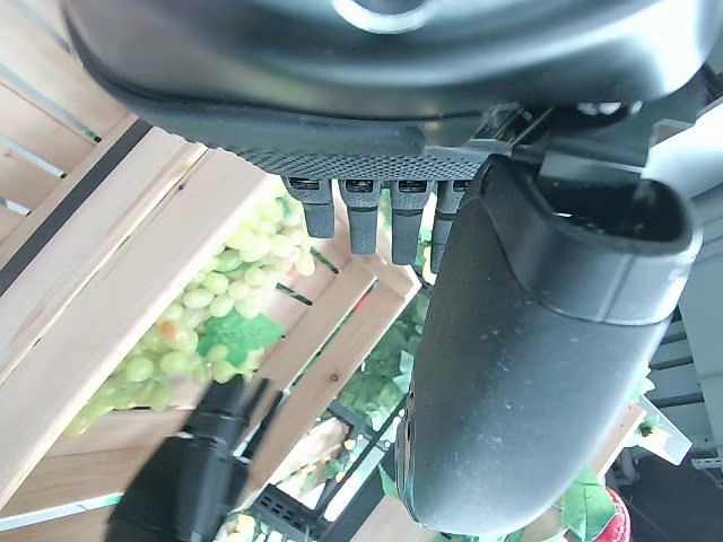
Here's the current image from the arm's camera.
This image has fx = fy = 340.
further back: pixel column 162, row 66 or pixel column 60, row 274	pixel column 60, row 274
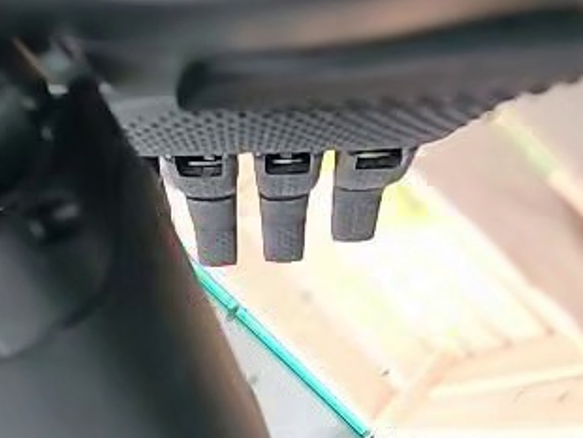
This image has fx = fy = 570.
further back: pixel column 514, row 187 or pixel column 512, row 384	pixel column 512, row 384
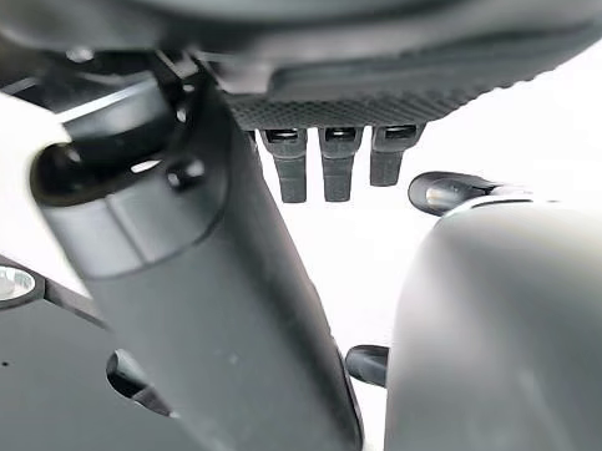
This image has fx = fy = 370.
further back: pixel column 210, row 430 or pixel column 221, row 136	pixel column 210, row 430
